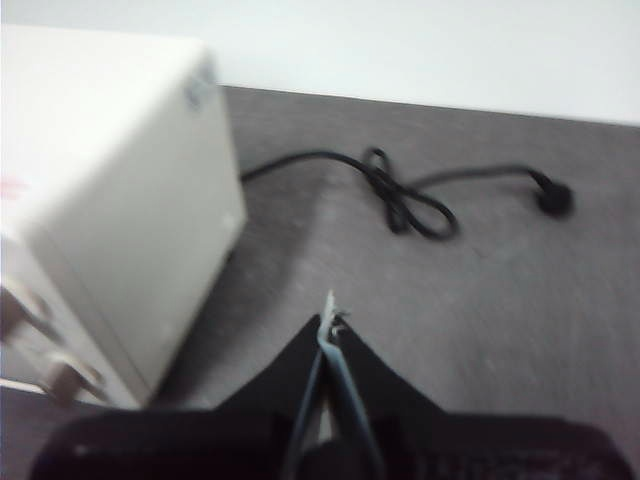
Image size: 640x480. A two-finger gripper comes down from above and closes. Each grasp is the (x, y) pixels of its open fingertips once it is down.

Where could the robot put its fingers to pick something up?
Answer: [[363, 209], [404, 175]]

